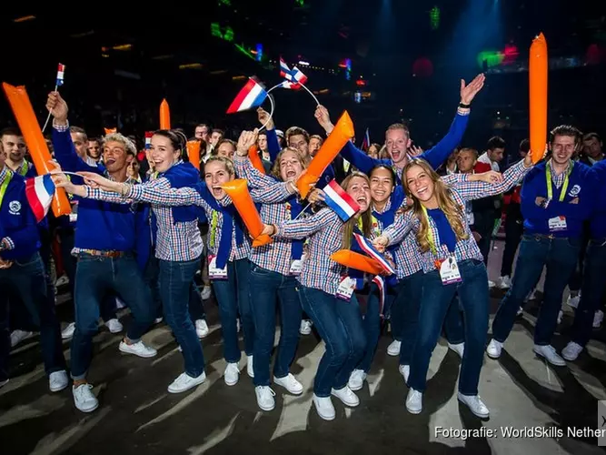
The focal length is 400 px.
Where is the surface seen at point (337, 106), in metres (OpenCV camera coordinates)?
(2.63, -9.20, 30.51)

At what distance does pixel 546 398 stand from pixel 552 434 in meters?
0.50

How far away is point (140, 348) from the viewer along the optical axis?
4.20 m

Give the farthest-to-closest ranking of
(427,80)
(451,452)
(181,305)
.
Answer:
(427,80) > (181,305) > (451,452)

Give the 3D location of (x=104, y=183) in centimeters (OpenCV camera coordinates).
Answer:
(-123, -27, 252)

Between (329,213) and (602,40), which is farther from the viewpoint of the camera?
(602,40)

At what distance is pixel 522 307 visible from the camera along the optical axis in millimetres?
5421

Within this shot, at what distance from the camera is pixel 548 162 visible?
3728mm

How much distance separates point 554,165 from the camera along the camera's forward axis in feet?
12.2

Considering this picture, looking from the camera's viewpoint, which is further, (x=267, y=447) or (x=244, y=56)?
(x=244, y=56)

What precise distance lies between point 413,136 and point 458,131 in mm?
27049

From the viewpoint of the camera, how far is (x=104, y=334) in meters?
4.68

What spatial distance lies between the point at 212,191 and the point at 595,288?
374 centimetres

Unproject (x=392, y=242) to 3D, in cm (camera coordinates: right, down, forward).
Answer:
(65, 11, 291)

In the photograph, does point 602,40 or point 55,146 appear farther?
point 602,40

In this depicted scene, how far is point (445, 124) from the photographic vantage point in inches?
1132

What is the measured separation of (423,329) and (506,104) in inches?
1065

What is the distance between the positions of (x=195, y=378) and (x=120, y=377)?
0.78 m

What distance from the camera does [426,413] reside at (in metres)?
3.23

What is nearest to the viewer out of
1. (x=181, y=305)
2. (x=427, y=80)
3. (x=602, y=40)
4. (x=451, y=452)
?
(x=451, y=452)

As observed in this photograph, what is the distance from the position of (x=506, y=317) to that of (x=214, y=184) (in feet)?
10.1

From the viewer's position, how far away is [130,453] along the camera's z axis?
2.83 m

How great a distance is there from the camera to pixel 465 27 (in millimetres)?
25315
